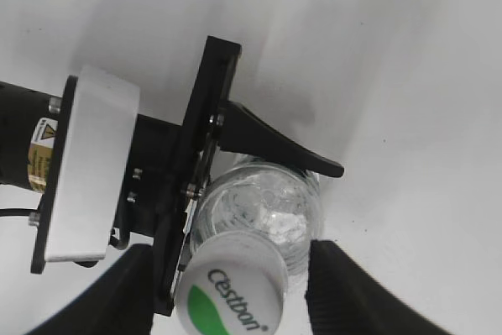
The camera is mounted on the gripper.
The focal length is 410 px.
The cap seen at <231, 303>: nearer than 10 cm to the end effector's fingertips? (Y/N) Y.
